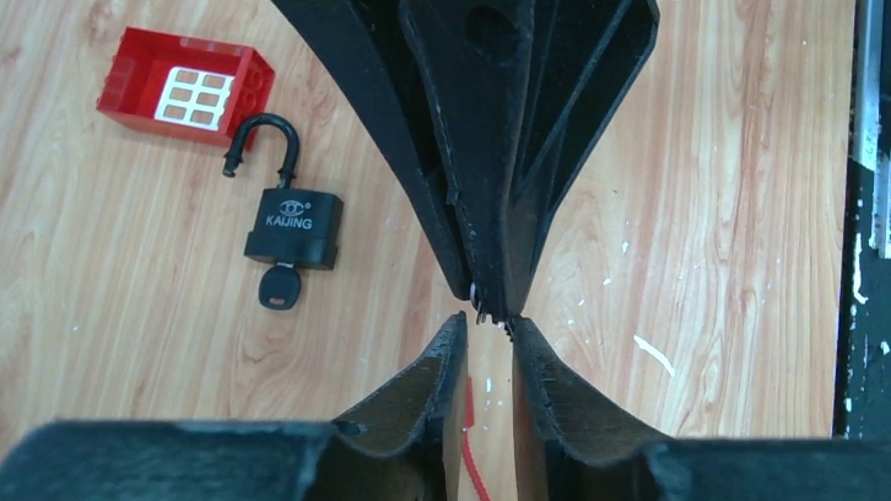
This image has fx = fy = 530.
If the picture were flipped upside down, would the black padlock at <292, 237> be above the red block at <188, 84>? yes
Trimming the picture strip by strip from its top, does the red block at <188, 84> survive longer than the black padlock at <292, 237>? no
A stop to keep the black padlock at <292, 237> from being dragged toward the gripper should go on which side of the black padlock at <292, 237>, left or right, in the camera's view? right
